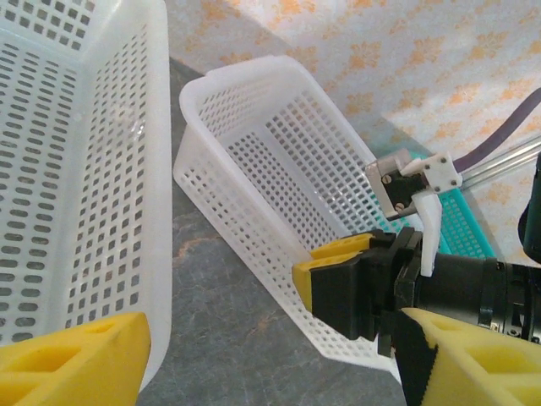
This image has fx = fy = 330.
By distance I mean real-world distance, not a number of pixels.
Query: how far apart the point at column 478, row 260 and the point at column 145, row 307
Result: 0.204 metres
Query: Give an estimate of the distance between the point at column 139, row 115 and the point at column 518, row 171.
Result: 0.825 metres
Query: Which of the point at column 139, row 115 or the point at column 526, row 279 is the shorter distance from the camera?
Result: the point at column 526, row 279
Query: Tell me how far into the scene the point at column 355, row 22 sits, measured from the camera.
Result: 0.445 metres
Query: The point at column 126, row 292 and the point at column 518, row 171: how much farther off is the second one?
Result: 0.550 metres
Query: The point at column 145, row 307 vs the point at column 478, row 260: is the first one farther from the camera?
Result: no
